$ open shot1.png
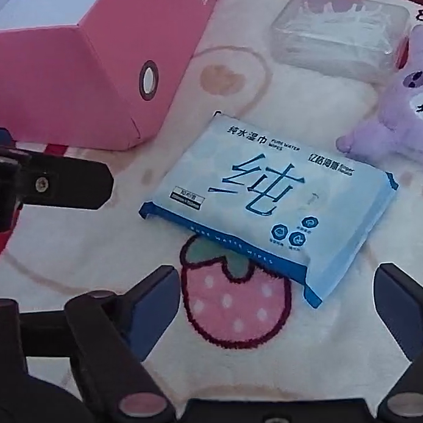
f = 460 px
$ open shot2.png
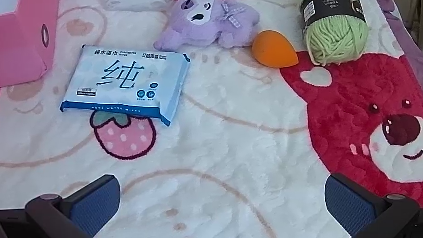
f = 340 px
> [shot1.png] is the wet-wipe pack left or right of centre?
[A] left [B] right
B
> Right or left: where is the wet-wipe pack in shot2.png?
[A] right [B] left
B
